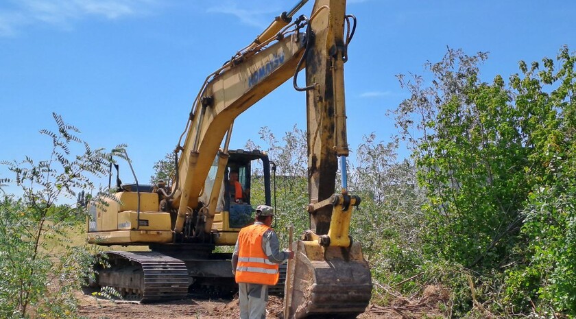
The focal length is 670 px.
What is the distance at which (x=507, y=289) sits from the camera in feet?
29.8

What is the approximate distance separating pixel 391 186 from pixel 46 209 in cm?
1097

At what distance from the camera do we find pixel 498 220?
10.5 m

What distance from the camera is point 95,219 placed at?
47.5ft

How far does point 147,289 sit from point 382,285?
13.5 ft

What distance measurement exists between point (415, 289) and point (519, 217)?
196 cm

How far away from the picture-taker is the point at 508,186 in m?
10.4

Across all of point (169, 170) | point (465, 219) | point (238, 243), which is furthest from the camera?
point (169, 170)

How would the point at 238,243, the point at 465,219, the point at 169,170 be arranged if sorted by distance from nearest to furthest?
1. the point at 238,243
2. the point at 465,219
3. the point at 169,170

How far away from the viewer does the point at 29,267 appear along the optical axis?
6648 millimetres

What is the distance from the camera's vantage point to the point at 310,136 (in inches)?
311

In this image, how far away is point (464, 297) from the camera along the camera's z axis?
9.63 metres

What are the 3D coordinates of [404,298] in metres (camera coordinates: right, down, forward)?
(1.80, 2.13, 10.30)

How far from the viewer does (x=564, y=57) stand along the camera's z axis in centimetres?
1081

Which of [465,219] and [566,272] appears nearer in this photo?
[566,272]

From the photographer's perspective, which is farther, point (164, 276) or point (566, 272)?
point (164, 276)

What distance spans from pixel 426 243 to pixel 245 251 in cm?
507

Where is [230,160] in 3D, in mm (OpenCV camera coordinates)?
(-1152, 14, 13297)

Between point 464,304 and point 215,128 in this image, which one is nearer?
point 464,304

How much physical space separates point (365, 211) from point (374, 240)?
1.11m

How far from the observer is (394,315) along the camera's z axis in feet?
30.7

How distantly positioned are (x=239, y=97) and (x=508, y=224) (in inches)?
184

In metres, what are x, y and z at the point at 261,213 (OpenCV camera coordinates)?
(-0.29, 0.58, 7.31)
